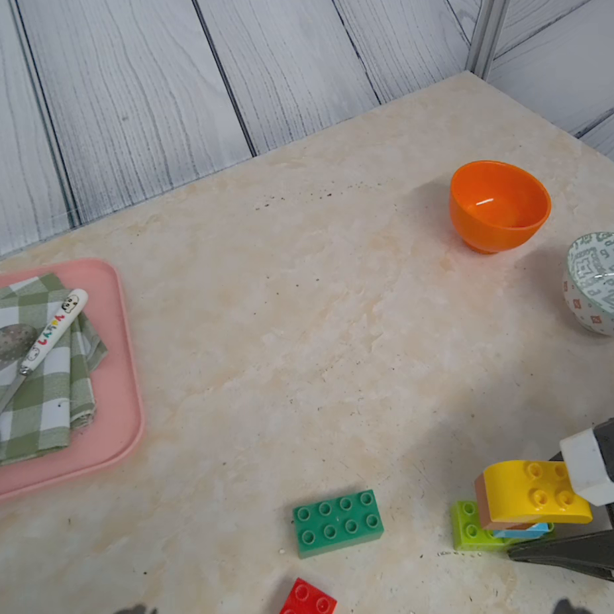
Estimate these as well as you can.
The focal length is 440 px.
Prompt: Trimming one side off the image so that the part of the pink tray at pixel (116, 397) is cut out, which side goes, the right or left?
Response: Left

Prompt: Suppose the right side of the image were blacked out. Would the part of the pink tray at pixel (116, 397) be hidden?
Response: No

